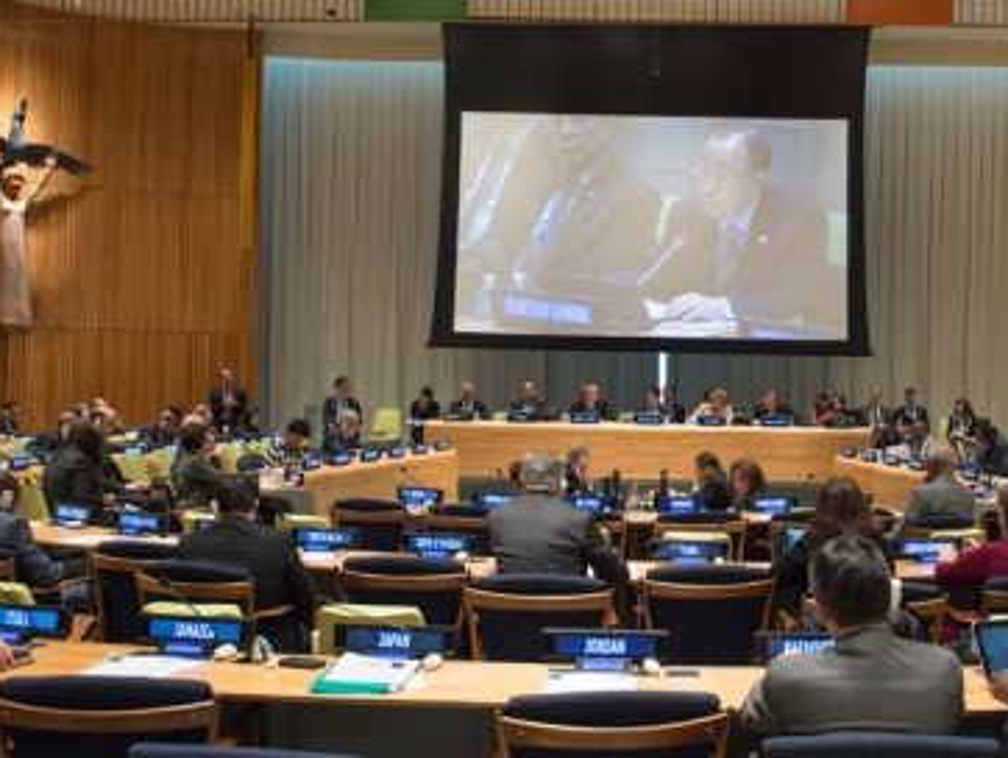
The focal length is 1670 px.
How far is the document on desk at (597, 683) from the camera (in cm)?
509.0
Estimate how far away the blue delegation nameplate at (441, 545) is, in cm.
870.3
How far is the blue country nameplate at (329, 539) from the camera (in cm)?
855.5
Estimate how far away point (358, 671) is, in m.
5.031
